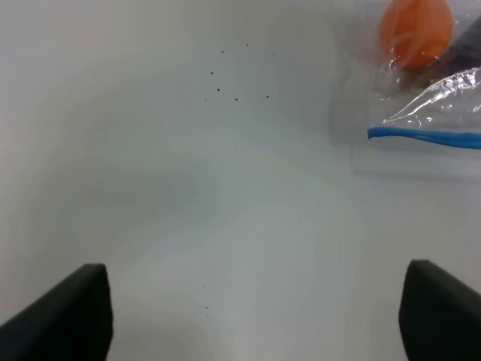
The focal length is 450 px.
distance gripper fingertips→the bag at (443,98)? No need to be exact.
Distance is 16 inches.

